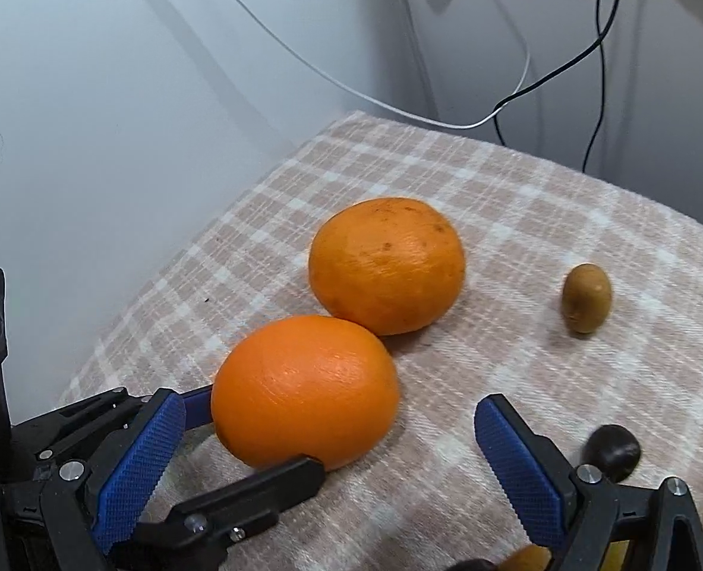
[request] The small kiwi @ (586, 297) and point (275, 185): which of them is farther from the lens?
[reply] point (275, 185)
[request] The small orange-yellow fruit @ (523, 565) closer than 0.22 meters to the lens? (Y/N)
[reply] Y
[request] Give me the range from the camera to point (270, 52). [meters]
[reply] 0.275 meters
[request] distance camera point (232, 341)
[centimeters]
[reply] 21.1 centimeters
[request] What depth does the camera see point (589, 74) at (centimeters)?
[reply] 26.1 centimeters
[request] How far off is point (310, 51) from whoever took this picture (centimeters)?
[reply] 30.2 centimeters
